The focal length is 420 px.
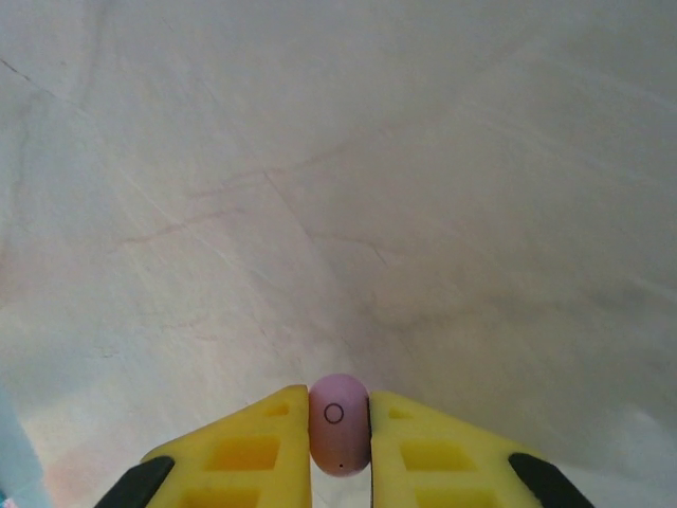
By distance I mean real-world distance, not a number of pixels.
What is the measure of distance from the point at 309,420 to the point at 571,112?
0.071 meters

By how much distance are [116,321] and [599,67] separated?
170 mm

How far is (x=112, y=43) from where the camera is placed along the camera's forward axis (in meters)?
0.114

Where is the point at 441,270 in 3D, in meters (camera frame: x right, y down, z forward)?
(0.022, 0.003, 0.084)

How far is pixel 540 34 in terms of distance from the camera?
2.50 inches

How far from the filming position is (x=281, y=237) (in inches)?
4.10

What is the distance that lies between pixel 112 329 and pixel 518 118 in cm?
16.4

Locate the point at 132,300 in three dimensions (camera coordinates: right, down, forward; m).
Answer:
(-0.074, 0.016, 0.152)

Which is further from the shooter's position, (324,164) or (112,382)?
(112,382)

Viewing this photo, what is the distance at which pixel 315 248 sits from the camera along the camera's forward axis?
0.100 m

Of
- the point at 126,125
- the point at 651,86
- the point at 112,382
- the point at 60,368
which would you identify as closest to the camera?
the point at 651,86

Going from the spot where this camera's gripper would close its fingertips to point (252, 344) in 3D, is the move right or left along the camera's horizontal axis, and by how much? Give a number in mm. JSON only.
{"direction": "left", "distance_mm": 26}

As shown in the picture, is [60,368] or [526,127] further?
[60,368]

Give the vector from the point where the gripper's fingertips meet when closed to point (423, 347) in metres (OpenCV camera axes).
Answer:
(0.019, -0.015, 0.000)

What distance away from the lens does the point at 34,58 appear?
136mm

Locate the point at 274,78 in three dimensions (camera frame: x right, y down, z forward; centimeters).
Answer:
(-1.3, -3.9, 9.1)

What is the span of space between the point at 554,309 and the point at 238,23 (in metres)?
0.088

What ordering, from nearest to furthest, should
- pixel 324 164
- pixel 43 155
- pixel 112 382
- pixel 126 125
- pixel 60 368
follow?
pixel 324 164
pixel 126 125
pixel 43 155
pixel 112 382
pixel 60 368

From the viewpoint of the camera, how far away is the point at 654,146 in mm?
61

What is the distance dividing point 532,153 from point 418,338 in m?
0.045

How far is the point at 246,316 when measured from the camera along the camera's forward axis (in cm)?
12.1

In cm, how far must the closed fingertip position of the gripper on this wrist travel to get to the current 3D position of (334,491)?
4.9

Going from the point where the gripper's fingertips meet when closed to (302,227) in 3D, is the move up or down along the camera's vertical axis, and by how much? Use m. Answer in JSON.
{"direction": "up", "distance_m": 0.042}

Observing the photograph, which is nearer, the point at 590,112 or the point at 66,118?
the point at 590,112

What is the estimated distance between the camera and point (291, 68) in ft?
0.288

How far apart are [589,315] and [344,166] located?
0.054 metres

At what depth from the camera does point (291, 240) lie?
0.103 metres
